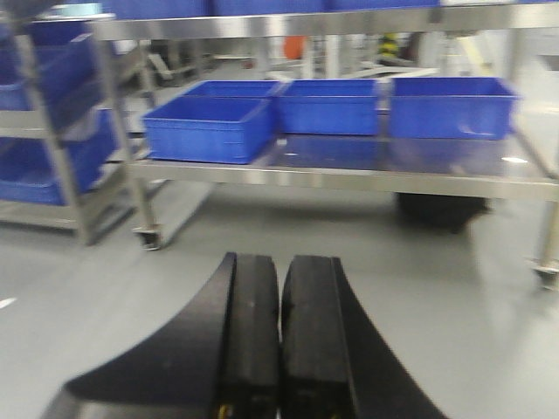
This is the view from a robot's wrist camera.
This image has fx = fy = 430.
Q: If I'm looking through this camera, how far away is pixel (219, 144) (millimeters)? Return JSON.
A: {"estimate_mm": 1515}
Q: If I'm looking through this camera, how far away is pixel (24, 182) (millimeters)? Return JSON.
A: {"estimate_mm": 1871}
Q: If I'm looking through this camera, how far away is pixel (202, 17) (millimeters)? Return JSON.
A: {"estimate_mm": 1229}
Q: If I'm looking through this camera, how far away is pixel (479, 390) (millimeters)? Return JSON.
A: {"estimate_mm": 1104}
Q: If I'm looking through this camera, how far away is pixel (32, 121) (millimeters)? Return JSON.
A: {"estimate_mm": 1519}
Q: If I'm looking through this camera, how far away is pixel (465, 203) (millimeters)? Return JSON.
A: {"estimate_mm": 1683}
